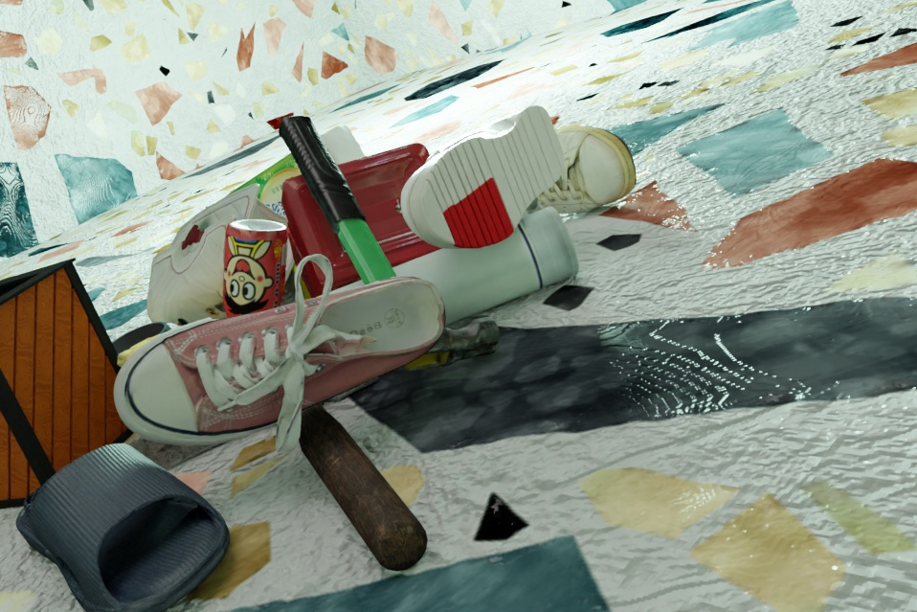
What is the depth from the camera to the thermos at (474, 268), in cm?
78.0
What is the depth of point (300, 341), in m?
0.551
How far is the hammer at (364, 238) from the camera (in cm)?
76.4
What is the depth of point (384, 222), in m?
0.816
